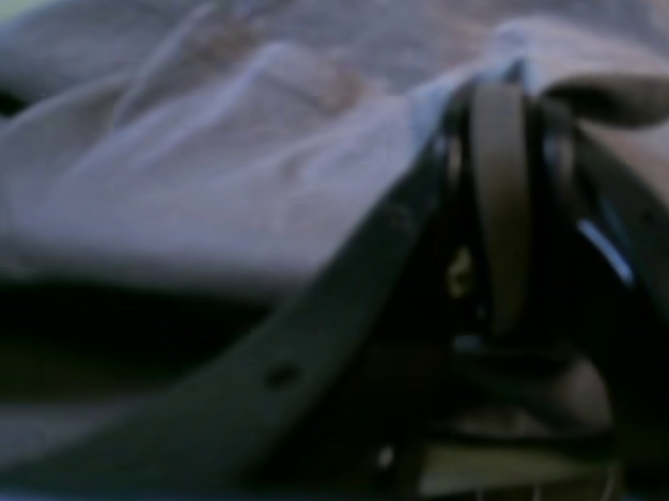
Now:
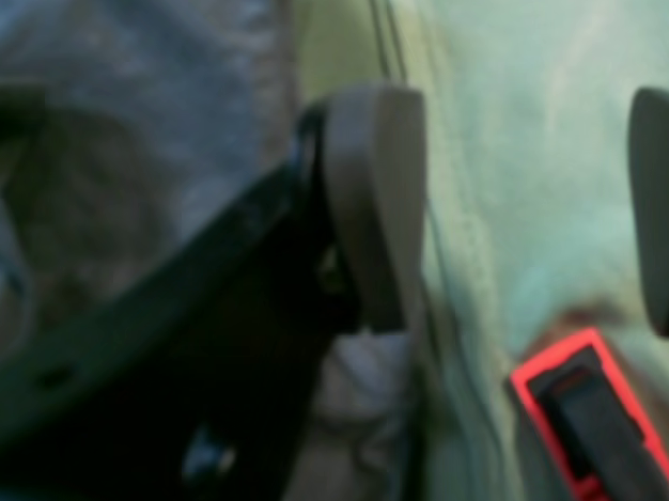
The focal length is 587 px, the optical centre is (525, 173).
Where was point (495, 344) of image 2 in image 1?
out of view
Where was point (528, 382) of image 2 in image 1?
out of view
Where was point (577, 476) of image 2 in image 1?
out of view
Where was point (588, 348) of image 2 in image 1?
out of view
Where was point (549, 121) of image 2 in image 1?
out of view
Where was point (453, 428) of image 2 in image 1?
out of view
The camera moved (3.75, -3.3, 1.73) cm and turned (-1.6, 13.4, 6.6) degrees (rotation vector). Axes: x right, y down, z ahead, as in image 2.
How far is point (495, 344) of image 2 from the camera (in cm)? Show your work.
Match in image 1: out of view, so can't triangulate
Depth by eye ≈ 17.0 cm
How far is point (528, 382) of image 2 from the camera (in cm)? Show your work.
Match in image 1: out of view, so can't triangulate
Depth by eye ≈ 16.3 cm
